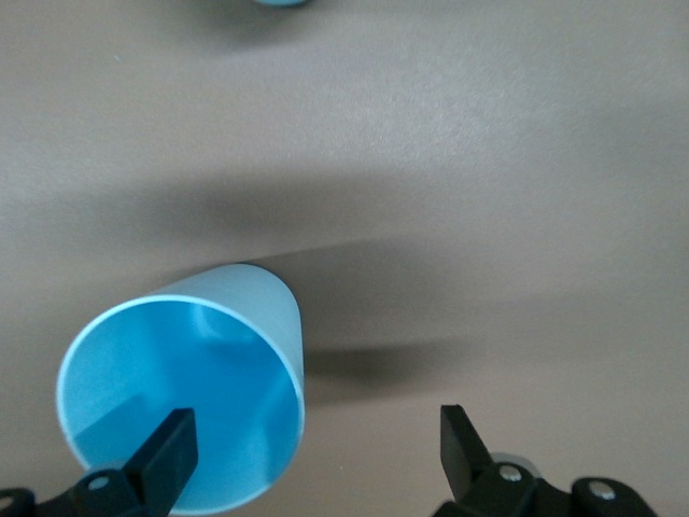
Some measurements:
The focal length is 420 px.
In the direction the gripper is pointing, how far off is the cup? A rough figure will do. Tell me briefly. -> The cup: 5 cm.
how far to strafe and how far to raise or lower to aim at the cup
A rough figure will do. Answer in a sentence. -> 6 cm to the left and 1 cm up should do it.
